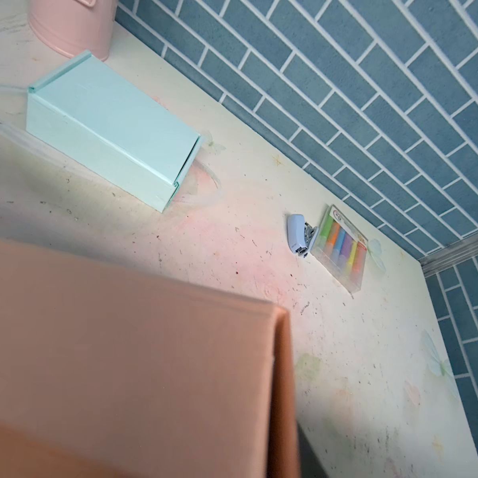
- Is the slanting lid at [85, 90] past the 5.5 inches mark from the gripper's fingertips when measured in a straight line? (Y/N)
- Y.
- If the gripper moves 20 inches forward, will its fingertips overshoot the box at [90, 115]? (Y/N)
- Y.
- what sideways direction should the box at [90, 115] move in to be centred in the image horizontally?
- Right.
